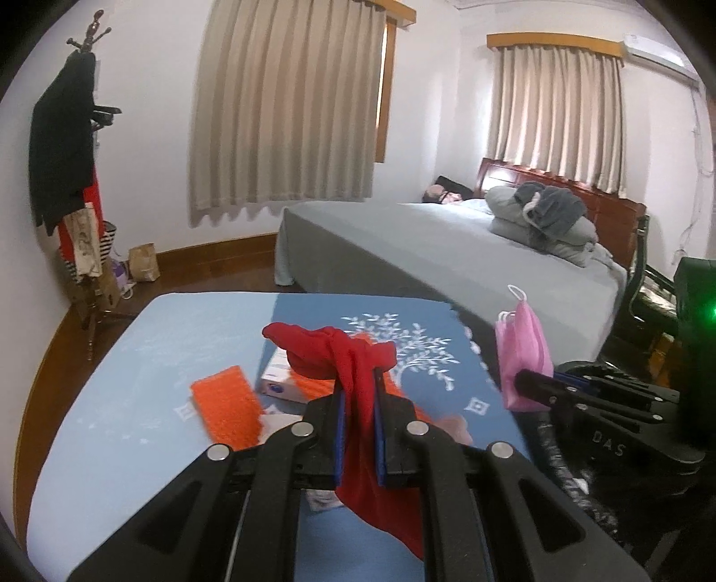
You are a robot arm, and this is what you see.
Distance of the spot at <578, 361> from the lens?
13.6 in
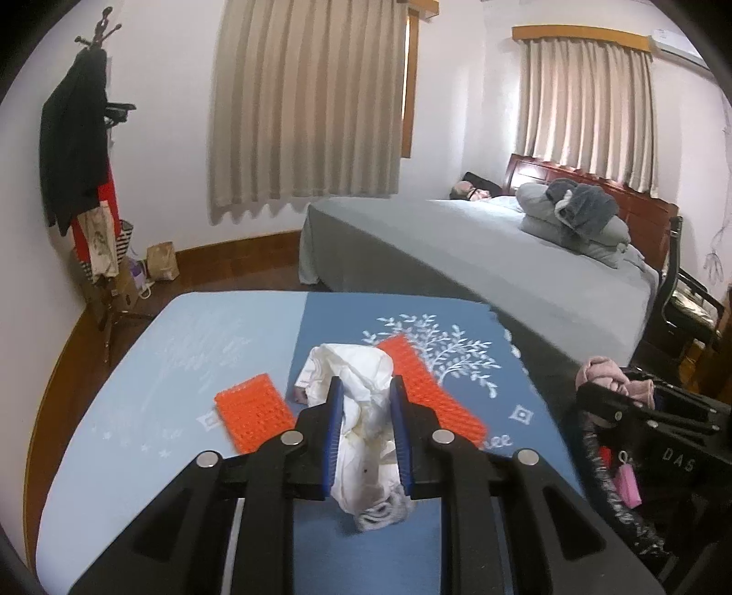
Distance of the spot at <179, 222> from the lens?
62.9 in
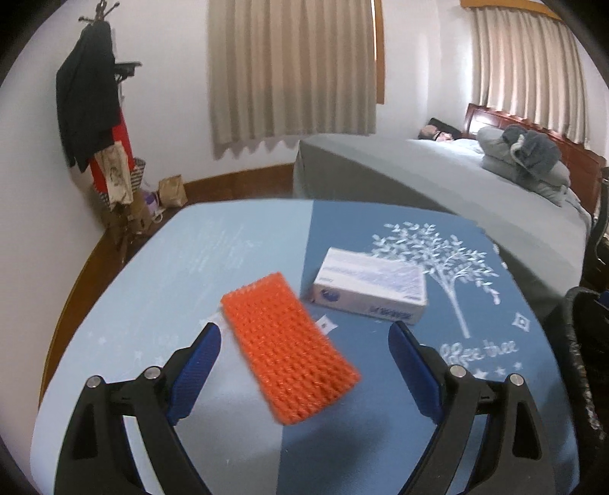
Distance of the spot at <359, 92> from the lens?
69.0 in
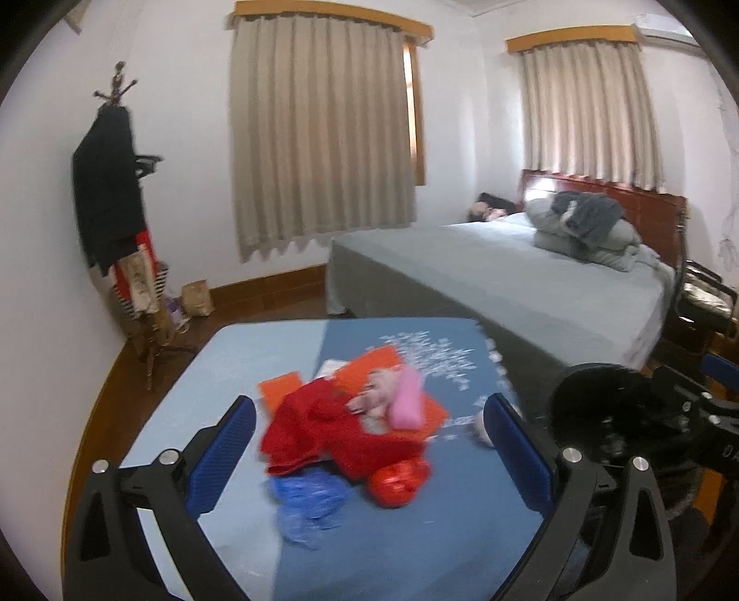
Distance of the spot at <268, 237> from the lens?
78.0 in
